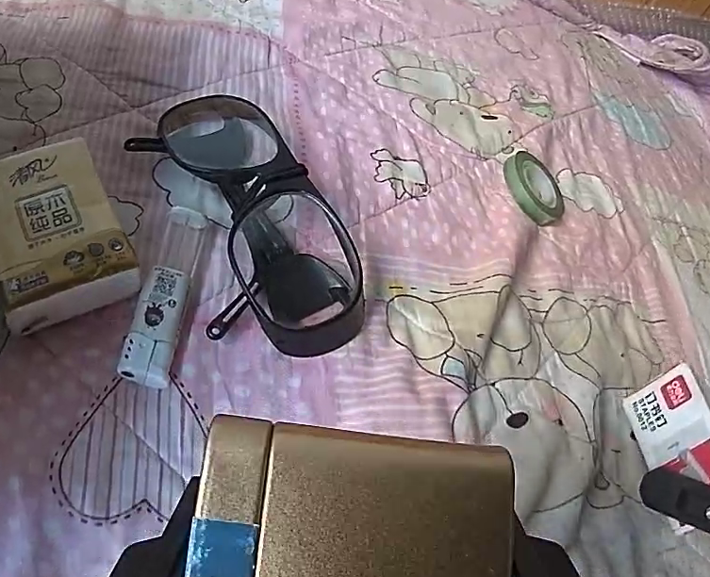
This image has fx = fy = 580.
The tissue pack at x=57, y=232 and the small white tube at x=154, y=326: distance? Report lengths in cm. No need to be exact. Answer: 5 cm
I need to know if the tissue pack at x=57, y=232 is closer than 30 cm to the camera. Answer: Yes
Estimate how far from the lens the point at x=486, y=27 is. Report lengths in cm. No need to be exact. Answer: 50 cm
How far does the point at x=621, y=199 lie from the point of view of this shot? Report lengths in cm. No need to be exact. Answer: 41 cm
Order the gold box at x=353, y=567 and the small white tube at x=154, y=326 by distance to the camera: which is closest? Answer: The gold box
